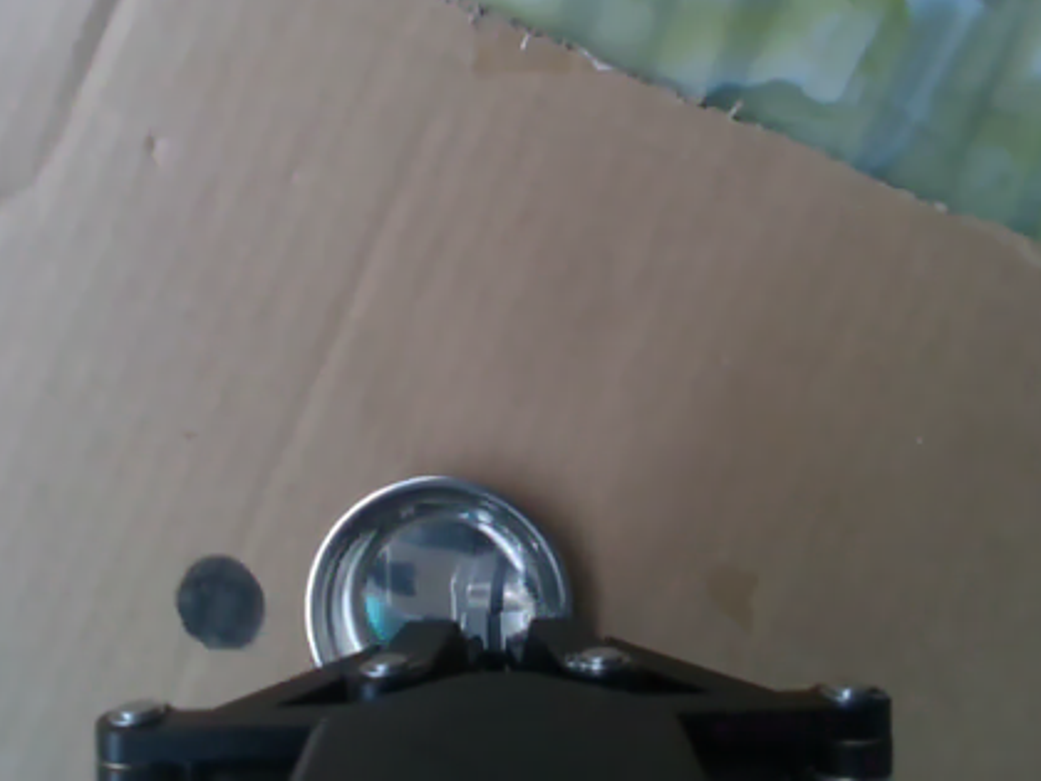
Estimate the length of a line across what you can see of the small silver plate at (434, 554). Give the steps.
True span ≈ 5.7 cm
Edges: (310, 574), (555, 557)
Span in the image = √((555 − 310)² + (574 − 557)²) = 246 px
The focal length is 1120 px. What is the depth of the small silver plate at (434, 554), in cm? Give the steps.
Depth = focal length × true span / span in the image = 1120 × 5.7 / 246 = 26.0 cm
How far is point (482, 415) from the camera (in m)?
0.266
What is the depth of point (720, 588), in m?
0.268
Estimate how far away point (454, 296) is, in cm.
26.6
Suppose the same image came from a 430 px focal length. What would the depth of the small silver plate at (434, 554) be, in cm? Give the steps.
Depth = focal length × true span / span in the image = 430 × 5.7 / 246 = 10.0 cm
